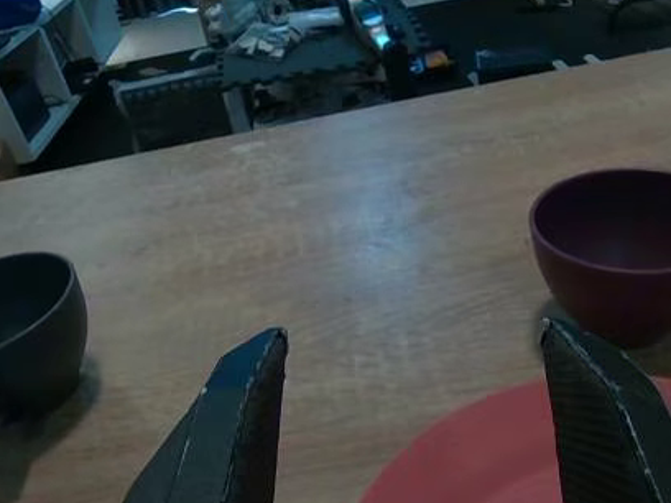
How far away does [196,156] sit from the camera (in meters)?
0.642

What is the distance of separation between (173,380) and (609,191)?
25.9 cm

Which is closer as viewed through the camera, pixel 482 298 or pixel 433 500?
pixel 433 500

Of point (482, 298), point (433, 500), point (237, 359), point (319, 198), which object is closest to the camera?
point (237, 359)

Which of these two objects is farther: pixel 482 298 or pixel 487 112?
pixel 487 112

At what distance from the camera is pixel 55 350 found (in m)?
0.350

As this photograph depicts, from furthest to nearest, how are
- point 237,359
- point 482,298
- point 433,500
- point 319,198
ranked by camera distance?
1. point 319,198
2. point 482,298
3. point 433,500
4. point 237,359

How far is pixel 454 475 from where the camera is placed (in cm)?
27.1

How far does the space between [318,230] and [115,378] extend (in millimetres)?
172

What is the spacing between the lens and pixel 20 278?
40.2 cm

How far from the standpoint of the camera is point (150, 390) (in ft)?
1.219

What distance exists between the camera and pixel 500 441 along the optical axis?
0.930ft

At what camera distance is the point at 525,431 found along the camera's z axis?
287 millimetres

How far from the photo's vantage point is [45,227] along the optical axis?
573 mm

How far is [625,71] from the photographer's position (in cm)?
64.2

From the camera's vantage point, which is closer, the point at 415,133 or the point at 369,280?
the point at 369,280

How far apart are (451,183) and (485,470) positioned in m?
0.279

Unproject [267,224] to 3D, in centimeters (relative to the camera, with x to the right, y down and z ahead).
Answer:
(-5.0, -2.0, 50.8)

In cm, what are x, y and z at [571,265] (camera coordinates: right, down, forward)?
(10.8, 0.7, 30.6)

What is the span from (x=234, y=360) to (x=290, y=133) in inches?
22.13

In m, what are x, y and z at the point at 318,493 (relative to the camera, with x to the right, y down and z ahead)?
(-0.007, 0.104, 0.289)

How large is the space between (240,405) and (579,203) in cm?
32.5

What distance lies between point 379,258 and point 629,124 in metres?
0.257
